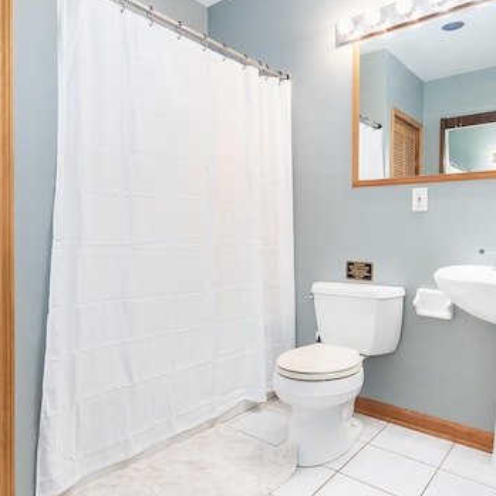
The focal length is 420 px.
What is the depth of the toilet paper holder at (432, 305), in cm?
195.0
